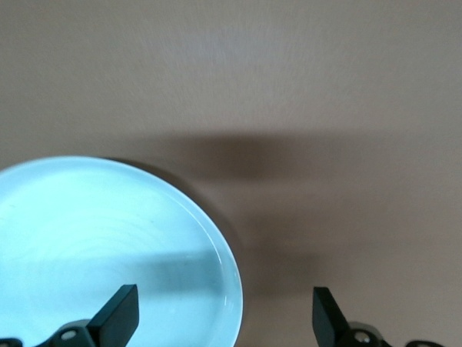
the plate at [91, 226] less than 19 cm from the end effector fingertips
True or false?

true

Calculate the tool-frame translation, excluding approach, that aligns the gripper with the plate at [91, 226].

left by 8.7 cm, up by 3.1 cm

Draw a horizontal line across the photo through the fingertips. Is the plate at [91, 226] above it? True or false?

true

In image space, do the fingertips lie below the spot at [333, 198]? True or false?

true

